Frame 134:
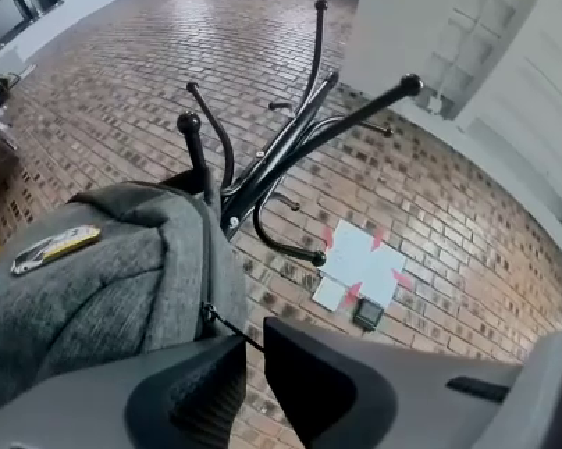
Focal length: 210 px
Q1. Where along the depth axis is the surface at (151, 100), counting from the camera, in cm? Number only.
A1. 97.3

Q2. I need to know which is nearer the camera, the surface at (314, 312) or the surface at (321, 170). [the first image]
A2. surface at (314, 312)

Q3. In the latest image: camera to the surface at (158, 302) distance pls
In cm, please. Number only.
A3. 8.7

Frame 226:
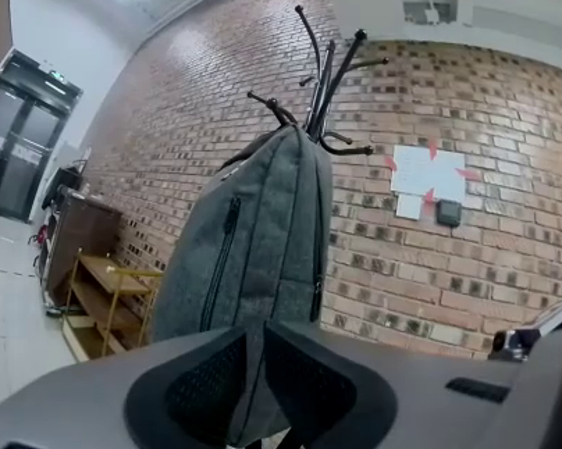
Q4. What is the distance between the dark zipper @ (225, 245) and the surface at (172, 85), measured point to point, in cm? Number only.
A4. 257.0

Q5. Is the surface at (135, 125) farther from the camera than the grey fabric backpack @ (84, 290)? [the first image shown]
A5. Yes

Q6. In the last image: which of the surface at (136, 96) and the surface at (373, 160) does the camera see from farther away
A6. surface at (136, 96)

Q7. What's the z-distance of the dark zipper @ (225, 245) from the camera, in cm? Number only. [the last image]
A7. 24.1

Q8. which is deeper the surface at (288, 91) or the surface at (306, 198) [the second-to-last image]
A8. surface at (288, 91)

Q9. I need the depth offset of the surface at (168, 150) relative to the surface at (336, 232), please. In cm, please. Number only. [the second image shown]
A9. 65.8

